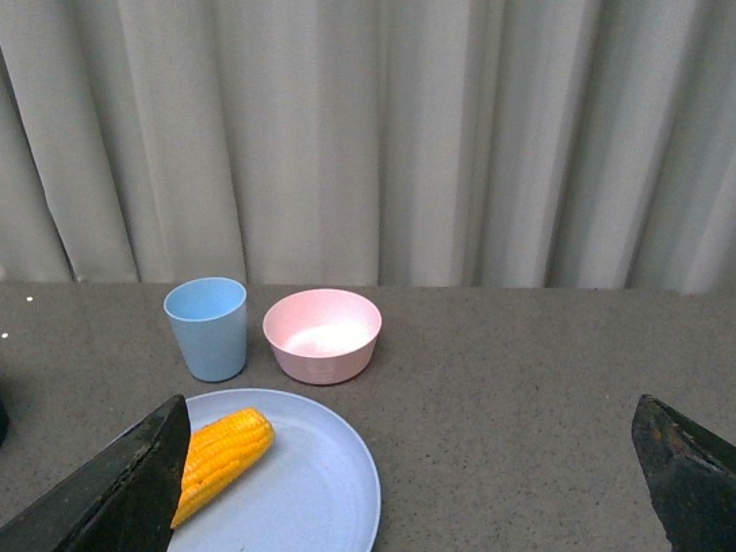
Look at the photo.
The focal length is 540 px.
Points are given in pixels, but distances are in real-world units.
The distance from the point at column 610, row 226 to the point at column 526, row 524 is 40.8 centimetres.
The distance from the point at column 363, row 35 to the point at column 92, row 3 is 27.9 centimetres.
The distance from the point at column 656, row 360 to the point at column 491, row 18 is 39.9 centimetres.
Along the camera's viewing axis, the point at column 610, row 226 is 66.6 centimetres out.
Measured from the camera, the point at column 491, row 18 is 57.1 centimetres away.
